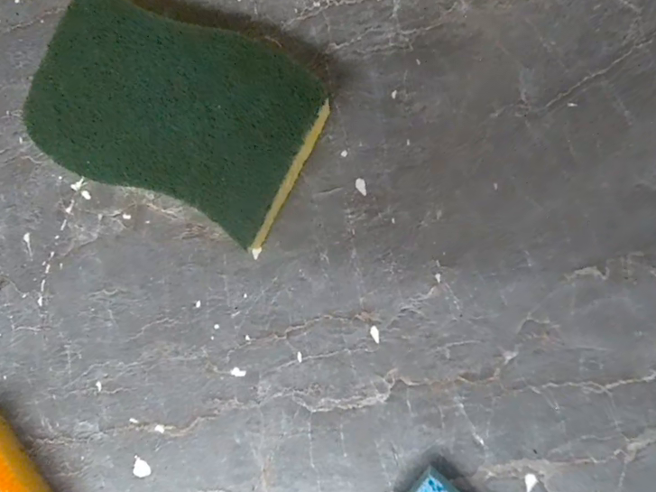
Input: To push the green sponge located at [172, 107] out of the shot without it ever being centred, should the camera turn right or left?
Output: Right
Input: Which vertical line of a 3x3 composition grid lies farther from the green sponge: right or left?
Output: Right
